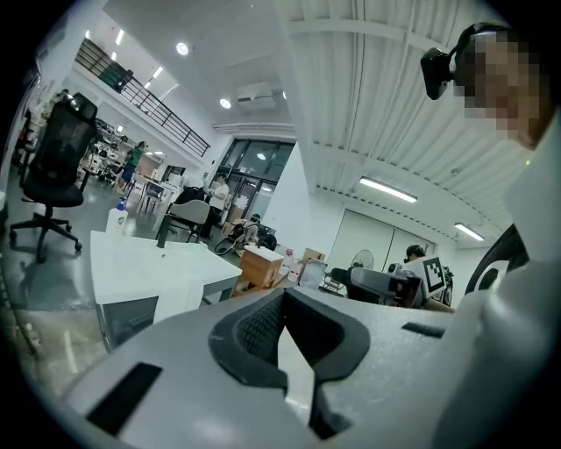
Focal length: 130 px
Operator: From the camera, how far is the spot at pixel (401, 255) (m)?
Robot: Around 3.246 metres
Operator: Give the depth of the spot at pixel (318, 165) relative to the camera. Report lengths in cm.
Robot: Around 294.6 centimetres
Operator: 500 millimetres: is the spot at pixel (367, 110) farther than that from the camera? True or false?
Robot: True
